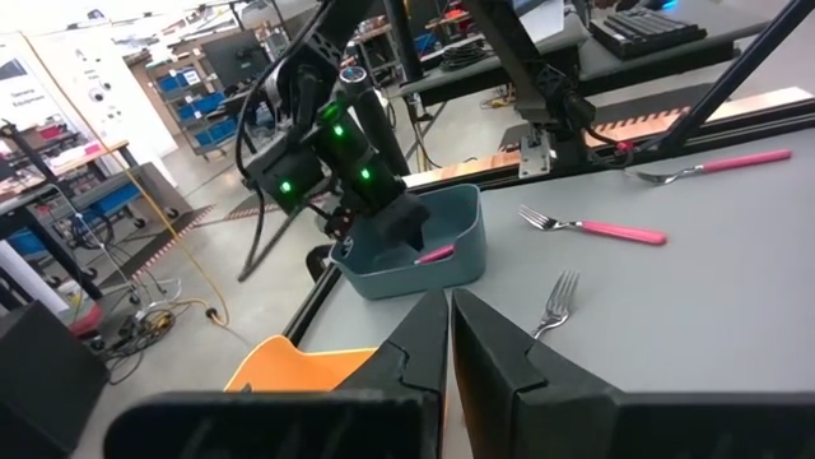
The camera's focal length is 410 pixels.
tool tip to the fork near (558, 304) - 35.7 centimetres
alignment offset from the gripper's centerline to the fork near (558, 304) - right by 14.3 centimetres / down by 16.2 centimetres
